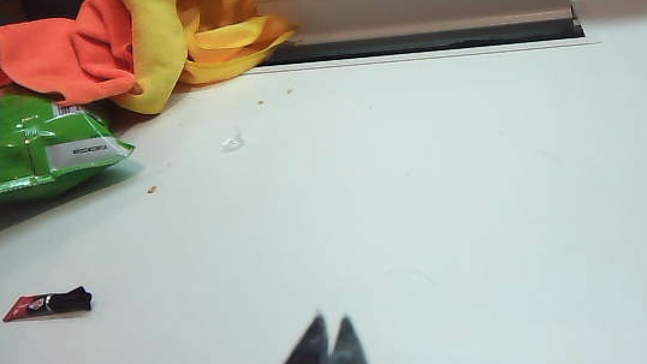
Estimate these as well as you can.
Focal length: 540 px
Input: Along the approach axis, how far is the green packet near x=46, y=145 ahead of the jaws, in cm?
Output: Roughly 28.6 cm.
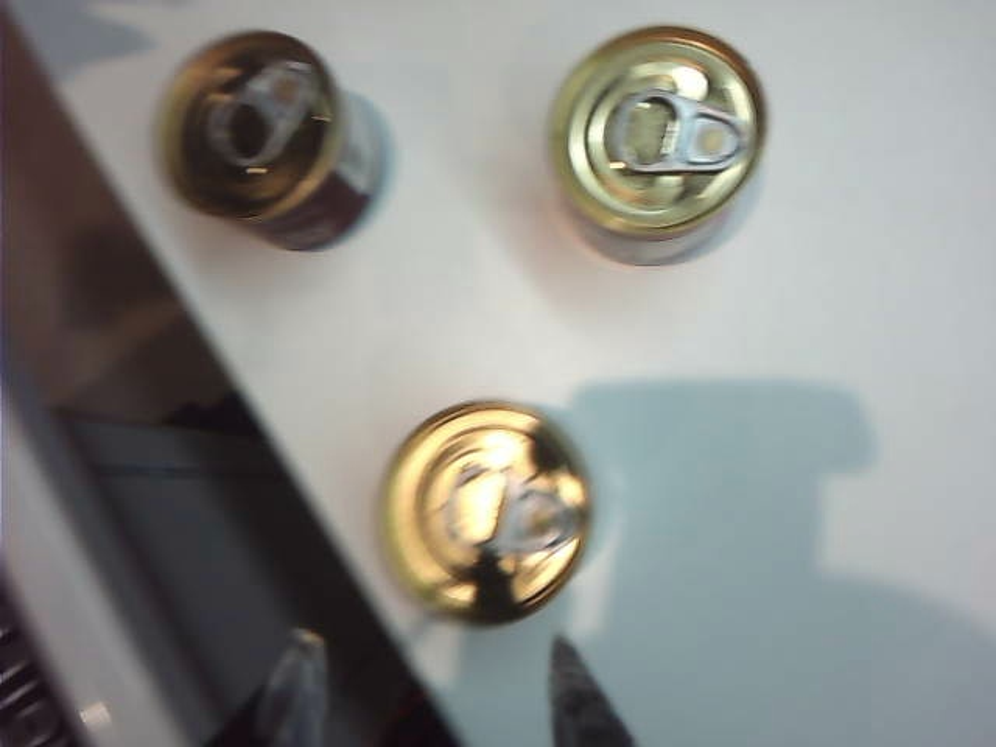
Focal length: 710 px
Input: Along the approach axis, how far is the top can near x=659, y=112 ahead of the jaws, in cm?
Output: Roughly 13.1 cm.
